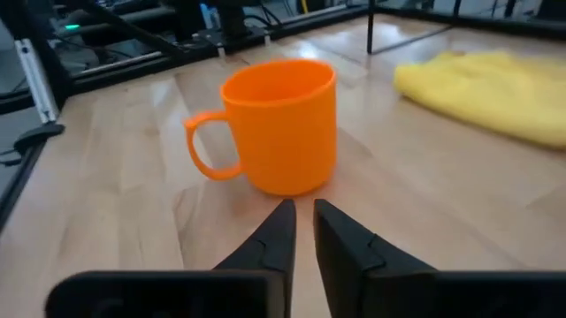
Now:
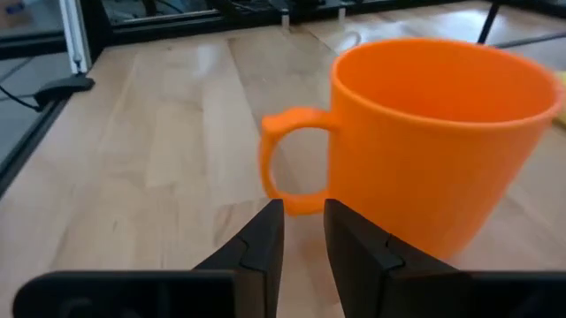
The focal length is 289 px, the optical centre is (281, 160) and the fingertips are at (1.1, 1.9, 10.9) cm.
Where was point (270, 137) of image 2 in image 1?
[189, 131]
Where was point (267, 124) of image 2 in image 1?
[187, 124]
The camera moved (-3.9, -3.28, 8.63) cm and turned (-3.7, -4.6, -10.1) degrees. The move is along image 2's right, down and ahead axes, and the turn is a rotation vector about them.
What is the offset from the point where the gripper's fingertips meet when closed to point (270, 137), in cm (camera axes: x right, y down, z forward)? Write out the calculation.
Same point in image 1: (189, 131)
Lens distortion: small
Without the rotation = (189, 131) rotated by (3.7, 4.6, 10.1) degrees = (221, 99)
Disparity in x = 221 − 270 = -49 px
Pixels from centre = 221 − 281 = -60 px
Depth = (focal length × move right − pixels from centre × move ahead) / disparity = (289 × (-3.9) − (-60) × 8.63) / (-49) = (-1127.1 − (-517.8)) / (-49) = -609.3 / (-49) = 12.4 cm
Right of the camera = (x − centre x) × depth / focal length = (270 − 281) × 12.4 / 289 = -0.5 cm
Down from the camera = (y − centre y) × depth / focal length = (137 − 160) × 12.4 / 289 = -1.0 cm
Offset = (right, down, depth) − fingertips = (-0.5, -1.0, 12.4) − (1.1, 1.9, 10.9) = (-1.6, -2.9, 1.5) cm
If I closed now, would that point be between the fingertips? no
